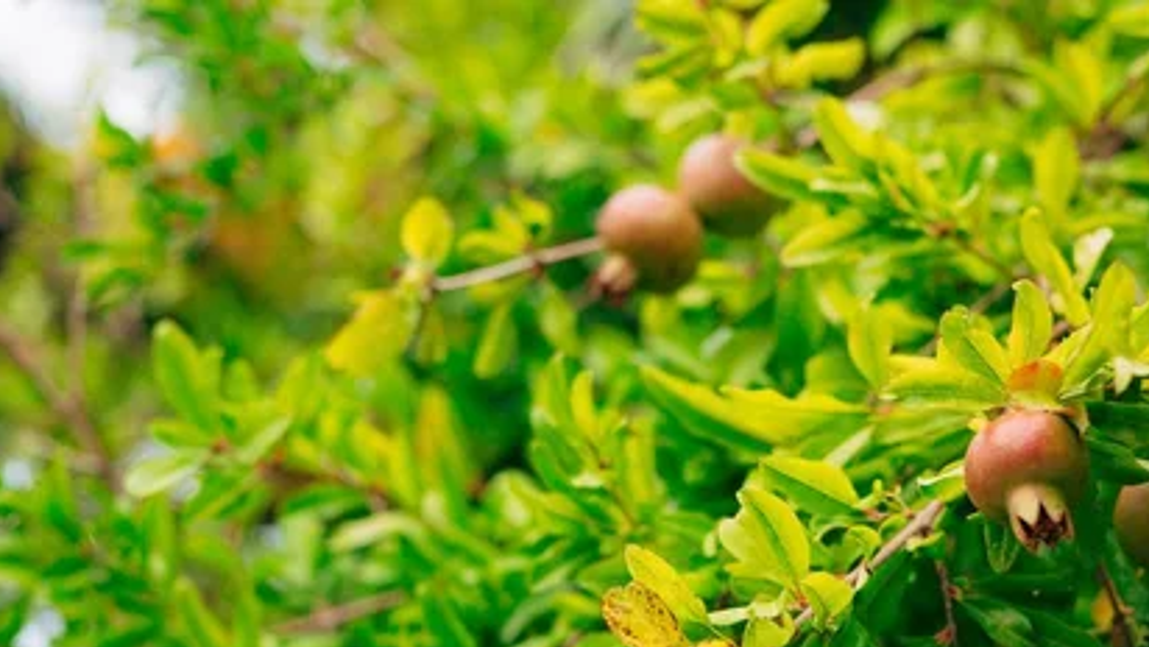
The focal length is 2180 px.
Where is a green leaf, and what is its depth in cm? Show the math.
Position in the image: (746, 411)
Edge pixels: (651, 394), (849, 425)
Size in pixels = sqrt((849 - 651)**2 + (425 - 394)**2) = 200 px
Actual size ~ 7.5 cm
Depth = focal length * actual size / size in pixels = 2180 * 7.5 / 200 = 81.8 cm
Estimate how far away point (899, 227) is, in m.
0.837
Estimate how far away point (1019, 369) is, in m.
0.680
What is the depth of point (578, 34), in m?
1.527
